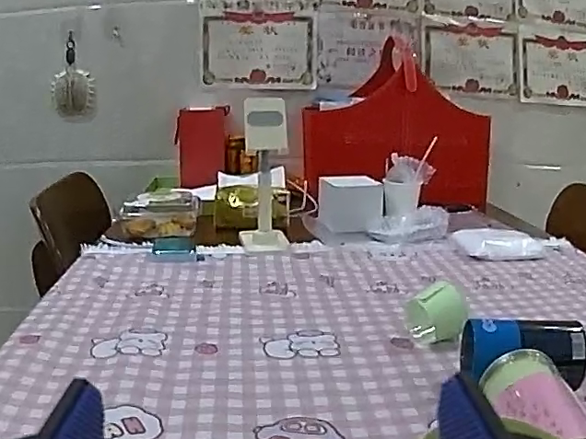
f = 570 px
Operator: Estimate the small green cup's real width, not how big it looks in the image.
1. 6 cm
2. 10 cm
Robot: 1
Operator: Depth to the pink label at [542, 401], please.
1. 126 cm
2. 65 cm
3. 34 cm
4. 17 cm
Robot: 3
